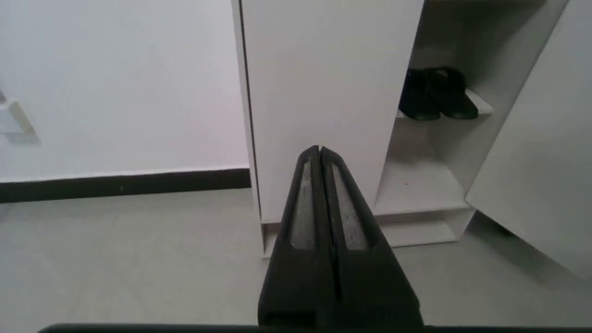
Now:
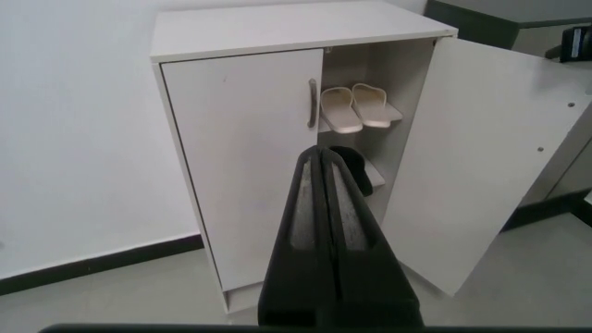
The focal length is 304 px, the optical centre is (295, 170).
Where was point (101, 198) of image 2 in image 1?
[141, 98]
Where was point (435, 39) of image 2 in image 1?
out of view
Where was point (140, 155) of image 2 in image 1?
[189, 45]
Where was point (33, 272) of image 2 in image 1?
[66, 181]
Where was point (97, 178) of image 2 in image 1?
[139, 70]
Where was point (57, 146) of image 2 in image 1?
[99, 16]
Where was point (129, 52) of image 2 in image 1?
out of view
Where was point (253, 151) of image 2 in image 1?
out of view
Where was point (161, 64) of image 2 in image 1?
out of view
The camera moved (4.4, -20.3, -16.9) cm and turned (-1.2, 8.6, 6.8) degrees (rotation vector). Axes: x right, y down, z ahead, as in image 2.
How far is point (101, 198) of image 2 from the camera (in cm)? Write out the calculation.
Same point in image 1: (141, 98)
Lens distortion: small
With the camera's turn undone = (141, 98) rotated by (1.2, -8.6, -6.8) degrees = (69, 107)
Disparity in y = 107 - 198 = -91 px
Pixels from centre = 107 - 170 = -63 px
Depth = (focal length × move down - pixels from centre × move ahead) / disparity = (304 × (-20.3) - (-63) × (-16.9)) / (-91) = (-6171.2 - 1064.7) / (-91) = -7235.9 / (-91) = 79.5 cm
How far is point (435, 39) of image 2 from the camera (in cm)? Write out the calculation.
Same point in image 1: out of view, so can't triangulate
Estimated depth ≈ 53.9 cm
